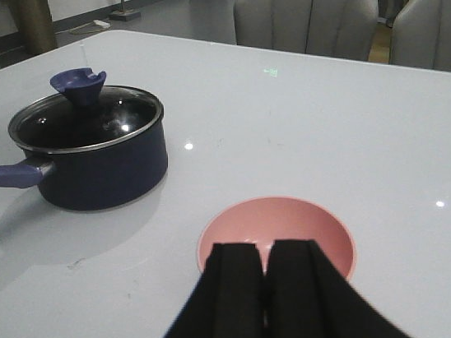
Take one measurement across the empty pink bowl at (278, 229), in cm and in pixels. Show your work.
Real span ≈ 13.1 cm
Edges: (202, 231), (352, 239)
Span in pixels = √((352 - 202)² + (239 - 231)²) = 150 px
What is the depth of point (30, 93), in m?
0.781
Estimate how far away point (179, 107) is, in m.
0.713
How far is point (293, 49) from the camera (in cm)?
144.6
